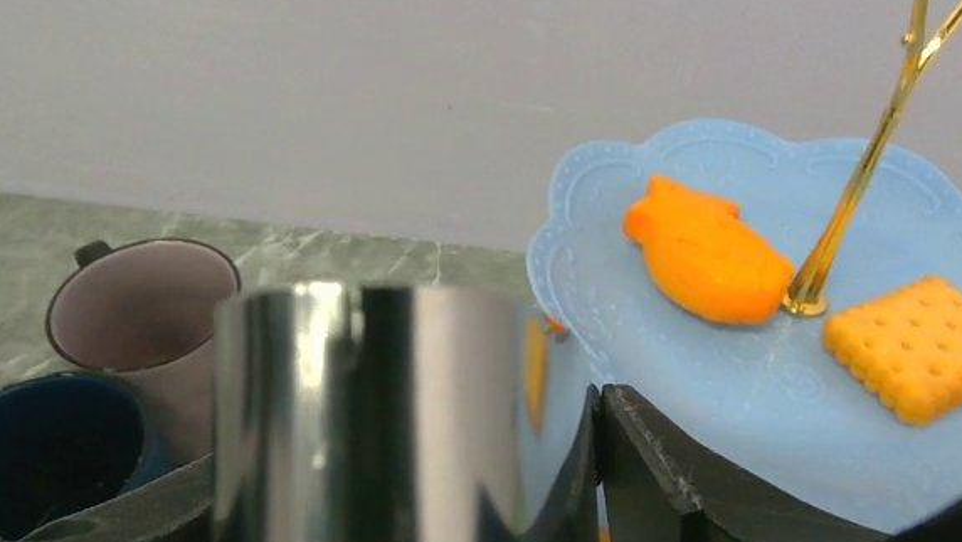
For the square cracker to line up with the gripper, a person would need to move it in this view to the left.
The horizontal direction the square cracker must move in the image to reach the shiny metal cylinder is left.
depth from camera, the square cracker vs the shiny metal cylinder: farther
